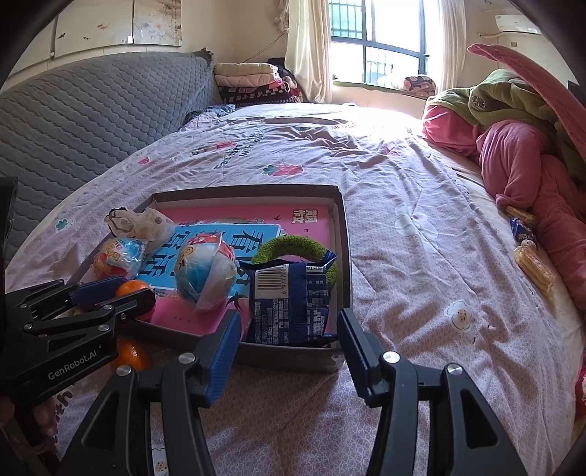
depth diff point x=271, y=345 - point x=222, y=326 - 21 mm
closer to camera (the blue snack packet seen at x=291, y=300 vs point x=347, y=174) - the blue snack packet seen at x=291, y=300
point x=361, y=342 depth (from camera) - 86 mm
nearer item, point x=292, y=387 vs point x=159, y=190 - point x=292, y=387
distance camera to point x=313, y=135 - 568 mm
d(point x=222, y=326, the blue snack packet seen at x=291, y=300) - 50 mm
